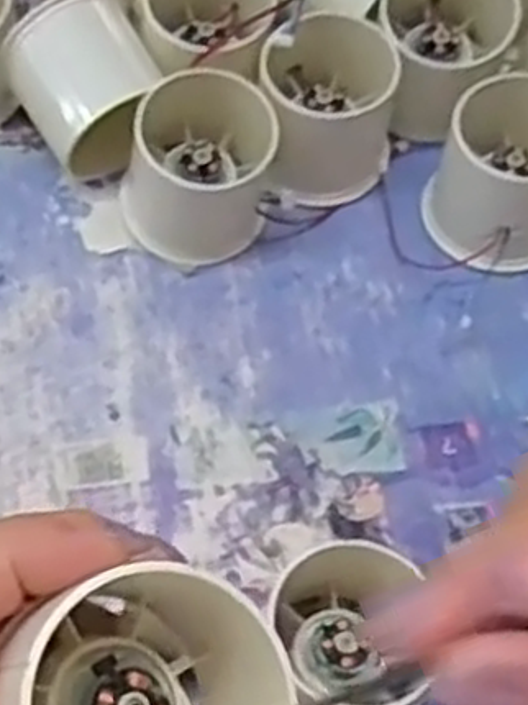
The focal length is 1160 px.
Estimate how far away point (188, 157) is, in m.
0.417
